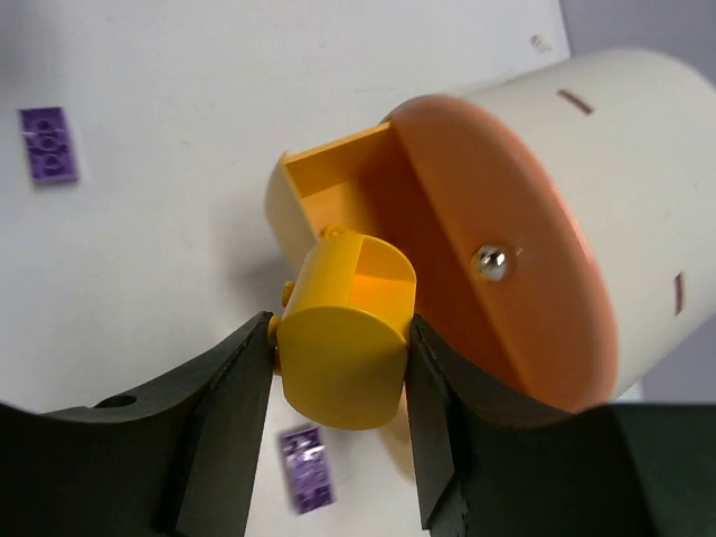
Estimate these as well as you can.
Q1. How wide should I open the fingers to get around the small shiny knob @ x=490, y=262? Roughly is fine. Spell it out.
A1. two centimetres

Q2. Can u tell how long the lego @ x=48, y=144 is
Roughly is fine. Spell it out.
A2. seven centimetres

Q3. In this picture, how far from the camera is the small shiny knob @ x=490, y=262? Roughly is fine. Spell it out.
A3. twenty-three centimetres

